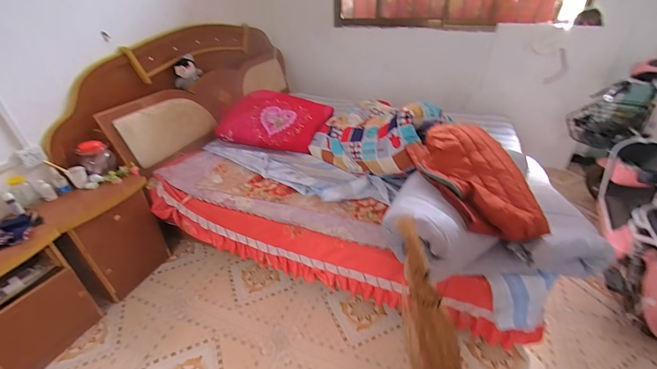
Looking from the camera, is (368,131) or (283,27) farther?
(283,27)

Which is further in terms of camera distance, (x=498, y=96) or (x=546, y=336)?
(x=498, y=96)

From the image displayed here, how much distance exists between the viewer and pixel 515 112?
2360 millimetres

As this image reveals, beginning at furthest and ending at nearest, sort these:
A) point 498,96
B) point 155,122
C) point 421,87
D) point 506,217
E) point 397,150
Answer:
1. point 421,87
2. point 498,96
3. point 155,122
4. point 397,150
5. point 506,217

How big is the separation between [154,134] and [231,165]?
1.553 feet

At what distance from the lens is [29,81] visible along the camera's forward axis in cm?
139.8

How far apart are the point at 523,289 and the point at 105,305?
1848 millimetres

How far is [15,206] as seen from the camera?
124.5 centimetres

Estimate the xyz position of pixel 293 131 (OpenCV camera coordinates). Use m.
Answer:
(-0.210, -0.317, 1.789)

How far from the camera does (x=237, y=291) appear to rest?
154.5 cm

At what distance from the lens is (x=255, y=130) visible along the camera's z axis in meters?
1.837

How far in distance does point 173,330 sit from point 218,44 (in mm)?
1850

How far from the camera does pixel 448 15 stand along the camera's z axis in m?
2.313

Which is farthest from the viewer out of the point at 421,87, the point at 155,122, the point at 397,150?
the point at 421,87

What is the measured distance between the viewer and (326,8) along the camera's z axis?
2.541m

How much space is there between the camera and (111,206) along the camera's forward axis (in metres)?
1.358

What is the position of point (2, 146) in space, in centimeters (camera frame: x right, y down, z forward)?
(-150.1, -17.7, 138.6)

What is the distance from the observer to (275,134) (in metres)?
1.809

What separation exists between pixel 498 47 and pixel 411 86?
70.3cm

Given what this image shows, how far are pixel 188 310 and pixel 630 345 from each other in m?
2.040

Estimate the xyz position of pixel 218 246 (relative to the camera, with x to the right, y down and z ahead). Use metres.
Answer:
(-0.575, 0.324, 1.580)

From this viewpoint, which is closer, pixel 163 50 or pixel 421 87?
pixel 163 50

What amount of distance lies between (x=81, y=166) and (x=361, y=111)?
142.0cm
